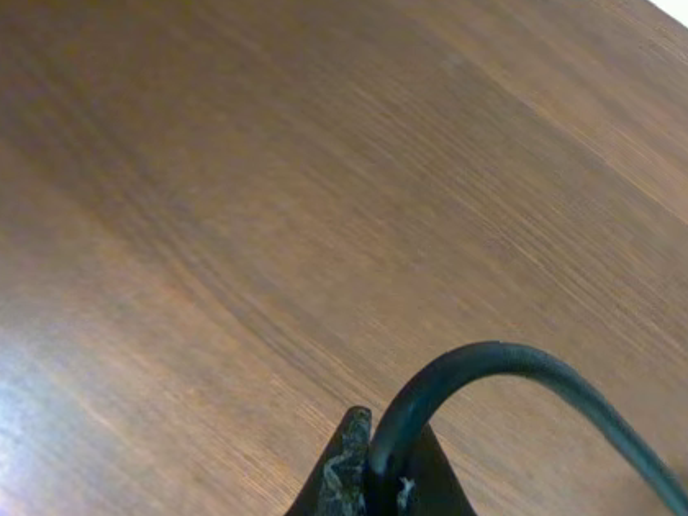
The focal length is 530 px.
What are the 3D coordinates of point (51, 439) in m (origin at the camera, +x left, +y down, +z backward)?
(0.194, 0.121, -0.376)

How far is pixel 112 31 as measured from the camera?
1.417 feet

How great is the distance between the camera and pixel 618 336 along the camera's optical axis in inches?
14.77

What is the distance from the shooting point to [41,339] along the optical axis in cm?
38.9

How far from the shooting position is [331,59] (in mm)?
423

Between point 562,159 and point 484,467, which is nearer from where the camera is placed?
point 484,467

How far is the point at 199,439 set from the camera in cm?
37.3

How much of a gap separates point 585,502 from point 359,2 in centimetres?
41.7

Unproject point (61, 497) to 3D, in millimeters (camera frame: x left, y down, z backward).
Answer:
(184, 157, -369)

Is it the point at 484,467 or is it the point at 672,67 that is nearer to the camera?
the point at 484,467

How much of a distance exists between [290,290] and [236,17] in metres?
0.226

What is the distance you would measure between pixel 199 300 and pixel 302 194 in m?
0.106

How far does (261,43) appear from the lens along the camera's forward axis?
42.7 cm

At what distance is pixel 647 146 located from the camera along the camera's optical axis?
40.1cm

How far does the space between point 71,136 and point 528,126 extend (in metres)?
0.349

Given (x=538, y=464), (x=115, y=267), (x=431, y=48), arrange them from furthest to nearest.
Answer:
(x=431, y=48) → (x=115, y=267) → (x=538, y=464)

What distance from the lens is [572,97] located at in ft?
1.348

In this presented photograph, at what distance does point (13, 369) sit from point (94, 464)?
8.6 cm

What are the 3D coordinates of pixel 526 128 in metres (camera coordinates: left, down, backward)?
(-0.145, -0.103, -0.407)

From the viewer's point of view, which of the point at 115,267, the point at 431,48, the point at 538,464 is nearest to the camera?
the point at 538,464

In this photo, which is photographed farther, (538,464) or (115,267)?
(115,267)

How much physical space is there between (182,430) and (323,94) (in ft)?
0.871

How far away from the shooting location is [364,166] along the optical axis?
40.5 centimetres
